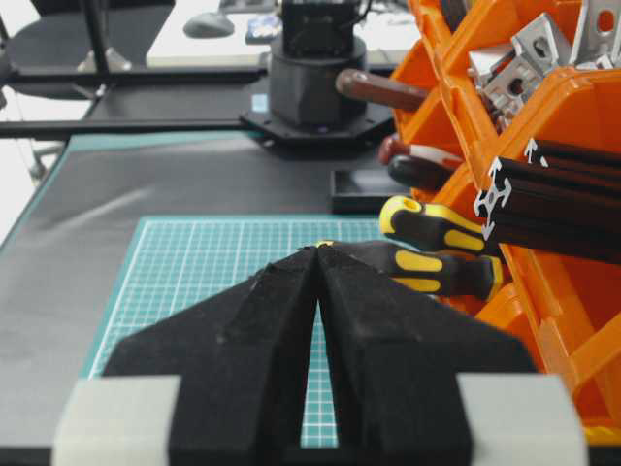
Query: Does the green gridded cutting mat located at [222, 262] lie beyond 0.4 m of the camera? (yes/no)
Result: Yes
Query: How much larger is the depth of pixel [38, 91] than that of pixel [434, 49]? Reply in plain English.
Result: It's 0.553 m deeper.
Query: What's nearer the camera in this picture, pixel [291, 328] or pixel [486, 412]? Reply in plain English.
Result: Pixel [486, 412] is nearer the lens.
